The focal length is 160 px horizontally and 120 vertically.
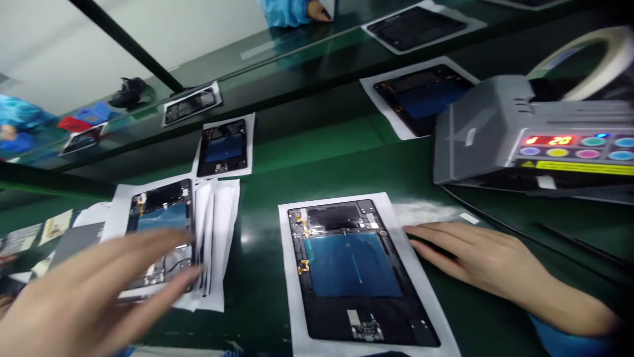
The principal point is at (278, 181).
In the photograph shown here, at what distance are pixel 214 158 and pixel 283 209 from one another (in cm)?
29.8

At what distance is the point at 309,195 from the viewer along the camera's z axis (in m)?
0.331

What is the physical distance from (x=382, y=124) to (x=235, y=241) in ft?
1.527

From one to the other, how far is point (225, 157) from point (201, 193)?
7.00 inches

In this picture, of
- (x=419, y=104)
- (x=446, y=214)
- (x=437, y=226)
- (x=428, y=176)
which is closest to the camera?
(x=437, y=226)

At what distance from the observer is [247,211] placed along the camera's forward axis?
0.355 m

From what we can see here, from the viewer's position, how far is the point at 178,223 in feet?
0.993

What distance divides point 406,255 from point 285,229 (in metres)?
0.192

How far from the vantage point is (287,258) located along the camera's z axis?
282 millimetres

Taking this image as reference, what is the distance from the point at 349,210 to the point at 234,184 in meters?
0.254

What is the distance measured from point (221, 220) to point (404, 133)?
0.449 metres

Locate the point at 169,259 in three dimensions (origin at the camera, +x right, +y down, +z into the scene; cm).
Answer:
(-18.8, 17.9, 27.6)

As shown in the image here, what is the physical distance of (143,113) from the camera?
3.098 feet

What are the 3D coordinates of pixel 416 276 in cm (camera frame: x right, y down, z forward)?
(19.4, 17.7, 22.3)

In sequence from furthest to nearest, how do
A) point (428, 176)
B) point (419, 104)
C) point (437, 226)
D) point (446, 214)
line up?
point (419, 104) > point (428, 176) > point (446, 214) > point (437, 226)

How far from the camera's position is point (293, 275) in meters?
0.266

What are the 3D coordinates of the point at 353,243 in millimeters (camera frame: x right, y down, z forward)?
(124, 138, 265)

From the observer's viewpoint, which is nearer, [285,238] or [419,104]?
[285,238]

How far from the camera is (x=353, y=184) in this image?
12.25 inches

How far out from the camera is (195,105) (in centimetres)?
65.6

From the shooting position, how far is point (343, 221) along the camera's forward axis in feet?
0.927

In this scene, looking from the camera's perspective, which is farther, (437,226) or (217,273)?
(217,273)

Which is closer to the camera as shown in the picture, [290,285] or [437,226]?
[437,226]
